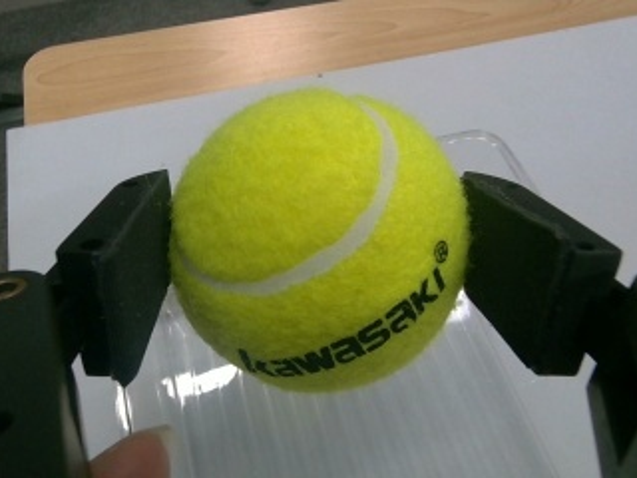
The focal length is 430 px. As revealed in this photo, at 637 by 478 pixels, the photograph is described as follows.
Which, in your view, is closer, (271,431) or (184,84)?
(271,431)

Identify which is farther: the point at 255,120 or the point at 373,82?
the point at 373,82

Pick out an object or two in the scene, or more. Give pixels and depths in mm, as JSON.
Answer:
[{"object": "tray", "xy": [343, 427], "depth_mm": 186}, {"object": "ball", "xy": [317, 239], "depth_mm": 64}]

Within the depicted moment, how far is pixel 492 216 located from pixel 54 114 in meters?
0.31

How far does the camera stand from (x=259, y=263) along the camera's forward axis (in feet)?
0.21

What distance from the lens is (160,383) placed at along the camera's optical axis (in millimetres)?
185

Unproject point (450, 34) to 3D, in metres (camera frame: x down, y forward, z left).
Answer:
(-0.170, 0.367, -0.109)

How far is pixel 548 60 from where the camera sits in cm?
32.2

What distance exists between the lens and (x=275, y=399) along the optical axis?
0.19 meters

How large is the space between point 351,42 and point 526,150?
0.16 metres

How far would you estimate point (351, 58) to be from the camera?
0.34 m

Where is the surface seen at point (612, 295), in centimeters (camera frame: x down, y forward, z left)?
(1.0, 7.6, -4.9)

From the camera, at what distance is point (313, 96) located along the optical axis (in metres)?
0.08

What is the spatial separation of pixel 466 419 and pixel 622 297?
139 millimetres

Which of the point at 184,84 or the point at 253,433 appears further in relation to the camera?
the point at 184,84

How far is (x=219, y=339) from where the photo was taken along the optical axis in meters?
0.08

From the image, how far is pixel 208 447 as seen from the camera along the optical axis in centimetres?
17.5
